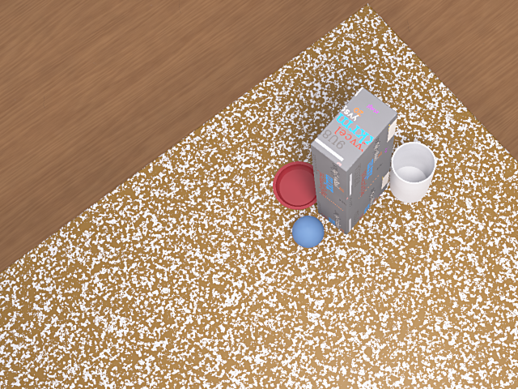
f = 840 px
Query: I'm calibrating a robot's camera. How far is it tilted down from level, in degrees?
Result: 71
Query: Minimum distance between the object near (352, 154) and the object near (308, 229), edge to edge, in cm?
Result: 1.1
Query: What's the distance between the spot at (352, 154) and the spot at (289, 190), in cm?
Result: 25.3
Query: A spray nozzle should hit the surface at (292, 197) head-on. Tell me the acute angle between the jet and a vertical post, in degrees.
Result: 0
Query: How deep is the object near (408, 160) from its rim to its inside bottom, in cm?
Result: 7.8
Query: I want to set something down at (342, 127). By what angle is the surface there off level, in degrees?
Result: 0
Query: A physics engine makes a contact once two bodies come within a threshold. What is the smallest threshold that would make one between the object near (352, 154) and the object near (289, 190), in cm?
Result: 0.9
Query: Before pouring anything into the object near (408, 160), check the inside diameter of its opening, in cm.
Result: 5.1
